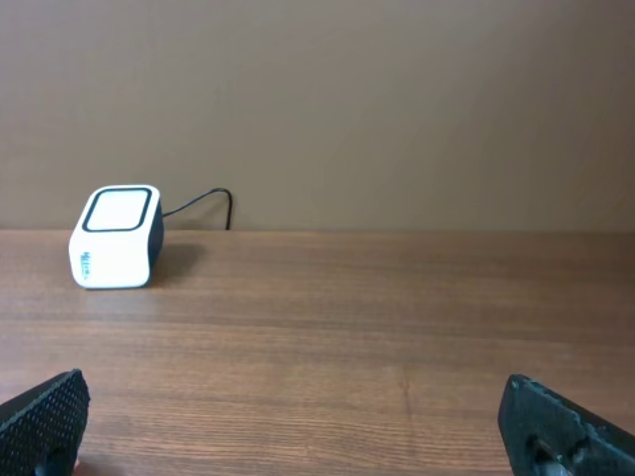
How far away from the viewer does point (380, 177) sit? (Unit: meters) ~0.610 meters
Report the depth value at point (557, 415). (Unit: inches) ~3.1 inches
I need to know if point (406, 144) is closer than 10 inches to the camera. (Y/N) N
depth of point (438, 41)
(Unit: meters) ~0.533 meters
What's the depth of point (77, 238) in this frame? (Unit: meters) ~0.468 meters
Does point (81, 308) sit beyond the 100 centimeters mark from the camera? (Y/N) N
